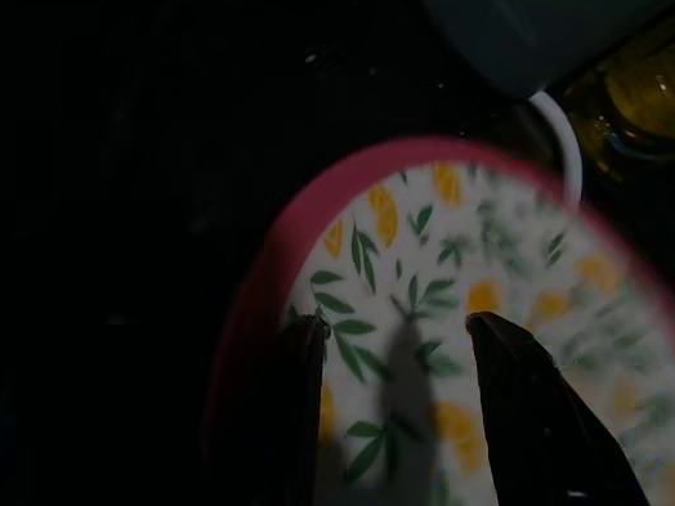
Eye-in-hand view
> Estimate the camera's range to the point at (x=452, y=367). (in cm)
14.1
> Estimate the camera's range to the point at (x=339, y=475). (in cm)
11.5
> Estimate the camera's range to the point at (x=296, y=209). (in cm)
13.0
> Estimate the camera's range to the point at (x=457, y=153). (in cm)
16.9
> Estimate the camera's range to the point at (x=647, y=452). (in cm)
16.8
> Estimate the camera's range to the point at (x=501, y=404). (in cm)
9.0
